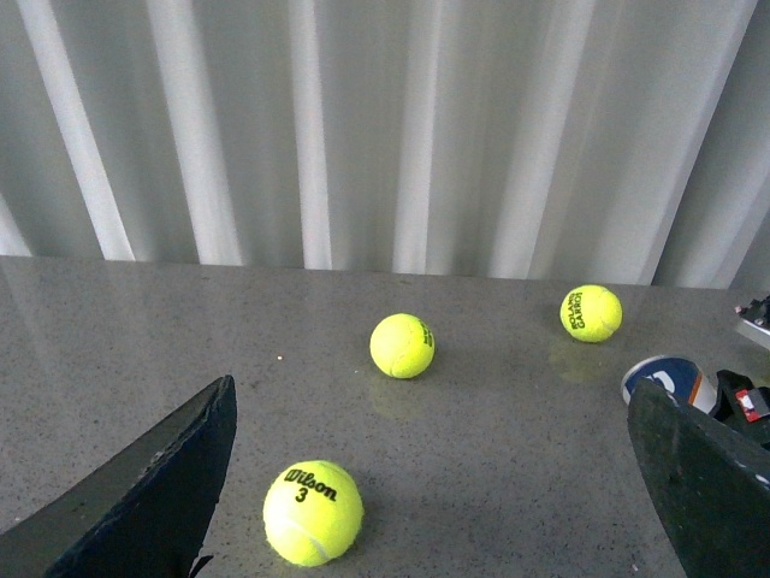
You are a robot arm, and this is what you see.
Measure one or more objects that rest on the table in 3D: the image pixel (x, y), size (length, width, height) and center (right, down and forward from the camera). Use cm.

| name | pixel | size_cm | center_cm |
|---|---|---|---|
| yellow tennis ball | [313, 512] | [6.4, 4.9, 6.5] | [-4.8, 16.2, 32.8] |

